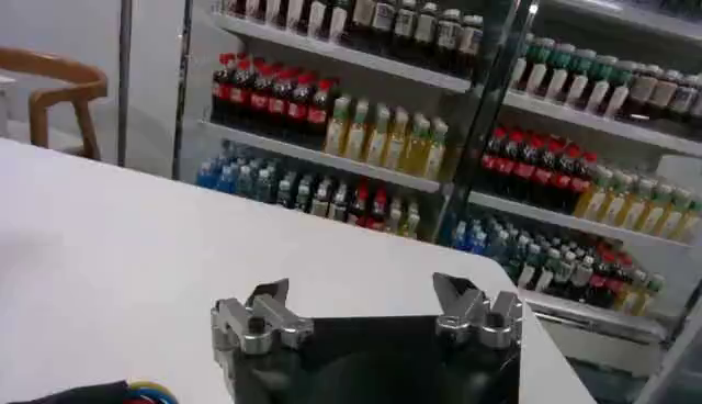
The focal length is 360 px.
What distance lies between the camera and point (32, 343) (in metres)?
0.27

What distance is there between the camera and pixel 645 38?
1.27 m

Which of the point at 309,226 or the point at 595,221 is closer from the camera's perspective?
the point at 309,226

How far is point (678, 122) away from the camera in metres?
1.27

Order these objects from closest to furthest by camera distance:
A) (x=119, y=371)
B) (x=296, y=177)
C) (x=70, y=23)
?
(x=119, y=371) < (x=296, y=177) < (x=70, y=23)

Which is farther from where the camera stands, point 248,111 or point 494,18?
point 248,111

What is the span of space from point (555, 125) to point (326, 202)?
1.04 metres

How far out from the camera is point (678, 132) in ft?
4.21

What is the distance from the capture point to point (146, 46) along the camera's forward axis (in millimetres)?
1771

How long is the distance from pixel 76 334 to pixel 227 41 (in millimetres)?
1770

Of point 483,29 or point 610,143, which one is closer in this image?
point 483,29

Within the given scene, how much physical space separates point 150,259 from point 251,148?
1228 mm

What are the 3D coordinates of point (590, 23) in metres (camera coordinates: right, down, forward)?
(0.823, -0.647, 1.256)

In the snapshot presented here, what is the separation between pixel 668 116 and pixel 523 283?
30.54 inches

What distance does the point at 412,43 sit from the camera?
1.22 metres

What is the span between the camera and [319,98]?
1.26 meters

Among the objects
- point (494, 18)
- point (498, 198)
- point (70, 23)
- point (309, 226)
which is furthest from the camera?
point (70, 23)

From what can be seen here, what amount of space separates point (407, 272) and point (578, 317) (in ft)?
4.05

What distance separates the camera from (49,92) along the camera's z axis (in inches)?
46.28

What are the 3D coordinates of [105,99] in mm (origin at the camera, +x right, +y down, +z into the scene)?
(-1298, -569, 1870)

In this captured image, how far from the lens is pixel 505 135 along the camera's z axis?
129.8 centimetres

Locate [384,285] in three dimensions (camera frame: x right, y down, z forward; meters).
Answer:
(0.037, 0.098, 0.464)

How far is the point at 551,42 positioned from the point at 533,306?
94.2cm
